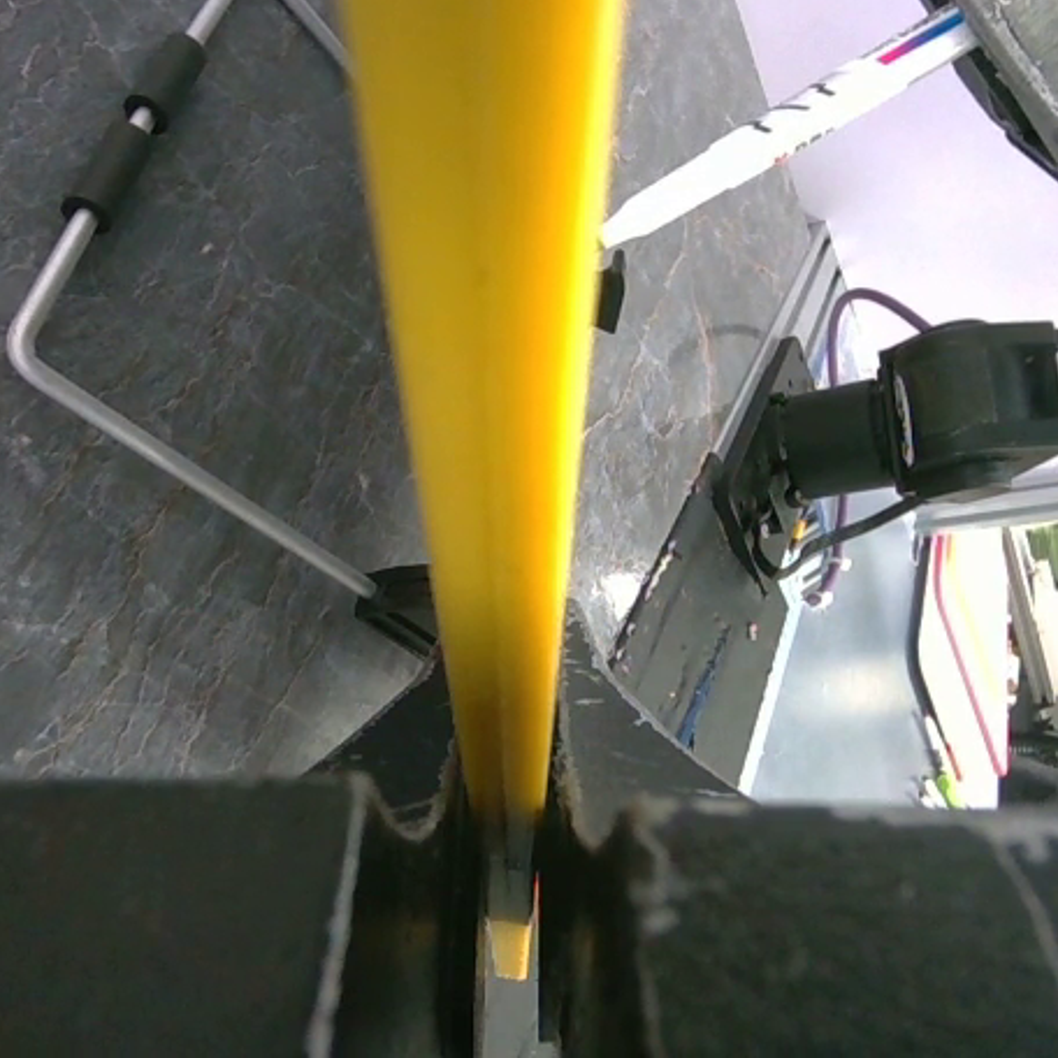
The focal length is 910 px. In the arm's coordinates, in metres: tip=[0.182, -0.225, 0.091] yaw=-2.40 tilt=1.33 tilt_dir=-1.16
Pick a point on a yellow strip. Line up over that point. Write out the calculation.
Yellow strip: pixel (481, 47)
Spot straight below the gripper: (186, 667)
Error right in the image ≈ -0.096 m, ignoring height (the point only appears right of the landing spot because of the viewpoint)
Error up in the image ≈ 0.001 m
Image right, in the arm's axes = (cos(yaw), sin(yaw)) = (cos(-2.40), sin(-2.40)) = (-0.737, -0.675)
Image up, in the arm's axes = (-sin(yaw), cos(yaw)) = (0.675, -0.737)
Move = error right × image right + error up × image up = -0.096 × (-0.737, -0.675) + 0.001 × (0.675, -0.737) = (0.071, 0.064) m
Target = tip + move = (0.182, -0.225) + (0.071, 0.064) = (0.253, -0.161) m
Length of the move = √(0.071² + 0.064²) = 0.096 m
Lined up before the move (within 0.02 m)? 0.096 ≥ 0.02, so no
